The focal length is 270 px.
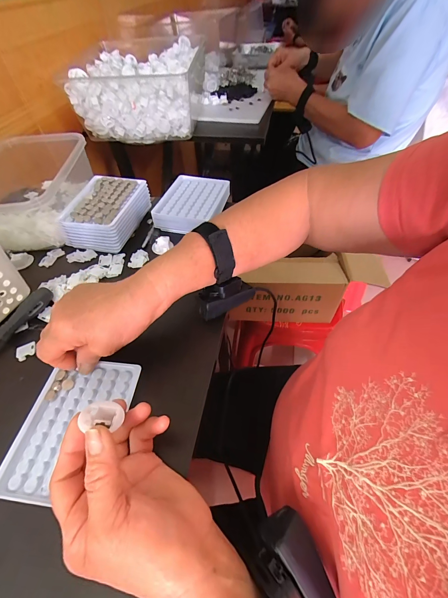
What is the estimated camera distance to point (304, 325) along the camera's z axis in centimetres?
70.6

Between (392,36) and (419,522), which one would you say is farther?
(392,36)

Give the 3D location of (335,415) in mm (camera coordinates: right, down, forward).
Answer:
(93, 97, 227)

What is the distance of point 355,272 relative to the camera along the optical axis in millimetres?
570

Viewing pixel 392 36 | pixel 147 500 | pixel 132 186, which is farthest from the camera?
pixel 392 36

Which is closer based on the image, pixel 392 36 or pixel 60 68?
pixel 392 36

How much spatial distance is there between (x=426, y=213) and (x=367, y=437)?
0.178m

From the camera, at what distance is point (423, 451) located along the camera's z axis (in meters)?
0.170

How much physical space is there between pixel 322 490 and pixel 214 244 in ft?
0.800

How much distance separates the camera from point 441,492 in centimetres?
15.6

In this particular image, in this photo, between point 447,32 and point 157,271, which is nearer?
point 157,271

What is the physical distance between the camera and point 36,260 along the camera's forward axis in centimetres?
43.3

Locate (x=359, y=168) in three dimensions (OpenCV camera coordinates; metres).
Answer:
(0.141, -0.136, 0.284)

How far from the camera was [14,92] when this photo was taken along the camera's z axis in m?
0.558

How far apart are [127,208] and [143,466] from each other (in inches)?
13.93

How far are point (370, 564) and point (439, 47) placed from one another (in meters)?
0.941

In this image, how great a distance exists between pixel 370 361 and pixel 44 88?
83.9 centimetres

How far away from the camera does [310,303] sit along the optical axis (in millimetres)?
647

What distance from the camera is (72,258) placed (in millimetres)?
423

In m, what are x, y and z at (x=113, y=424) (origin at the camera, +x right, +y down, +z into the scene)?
(-0.087, 0.098, 0.213)

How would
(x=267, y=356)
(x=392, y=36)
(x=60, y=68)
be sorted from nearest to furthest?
1. (x=392, y=36)
2. (x=60, y=68)
3. (x=267, y=356)

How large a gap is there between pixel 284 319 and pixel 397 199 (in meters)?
0.486

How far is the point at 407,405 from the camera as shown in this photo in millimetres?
185
